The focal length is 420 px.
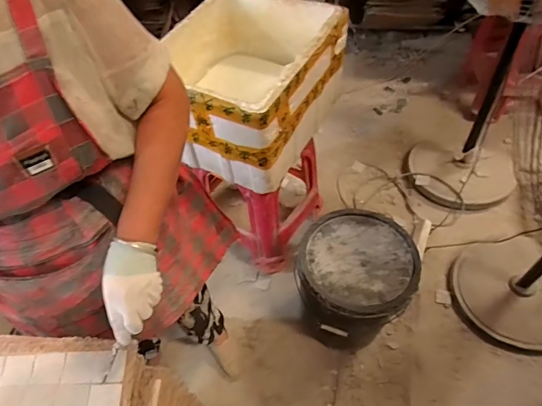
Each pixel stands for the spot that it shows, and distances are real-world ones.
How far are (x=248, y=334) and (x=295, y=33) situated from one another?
0.994 meters

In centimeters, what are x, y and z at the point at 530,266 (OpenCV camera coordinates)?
(82.7, 20.8, 141.4)

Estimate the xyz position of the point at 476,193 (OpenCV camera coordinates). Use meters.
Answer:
(0.790, -0.033, 1.706)

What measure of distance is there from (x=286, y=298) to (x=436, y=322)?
506 mm

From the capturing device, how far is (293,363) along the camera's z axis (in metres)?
1.373

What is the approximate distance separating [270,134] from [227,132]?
11.0 centimetres

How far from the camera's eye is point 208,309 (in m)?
1.216

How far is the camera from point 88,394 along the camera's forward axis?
1.951ft

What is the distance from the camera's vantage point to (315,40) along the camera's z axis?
3.557 ft

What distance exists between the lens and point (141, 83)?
57.5 cm

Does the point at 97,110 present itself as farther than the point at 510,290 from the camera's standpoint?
No

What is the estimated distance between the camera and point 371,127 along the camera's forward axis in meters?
2.158

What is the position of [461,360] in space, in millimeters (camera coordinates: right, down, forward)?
(595, 499, 1352)

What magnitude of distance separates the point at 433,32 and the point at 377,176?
1.002 meters

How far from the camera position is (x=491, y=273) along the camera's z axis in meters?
1.457

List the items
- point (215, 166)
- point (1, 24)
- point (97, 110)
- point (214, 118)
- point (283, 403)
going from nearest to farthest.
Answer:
1. point (1, 24)
2. point (97, 110)
3. point (214, 118)
4. point (215, 166)
5. point (283, 403)

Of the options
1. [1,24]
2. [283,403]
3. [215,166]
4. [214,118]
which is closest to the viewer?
[1,24]

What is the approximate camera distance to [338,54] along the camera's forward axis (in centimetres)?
119.5

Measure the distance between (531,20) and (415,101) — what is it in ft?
2.709

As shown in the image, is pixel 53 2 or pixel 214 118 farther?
pixel 214 118

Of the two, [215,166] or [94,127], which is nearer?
[94,127]

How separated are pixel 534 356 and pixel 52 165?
4.851 feet

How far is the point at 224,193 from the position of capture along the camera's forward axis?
183.0 cm
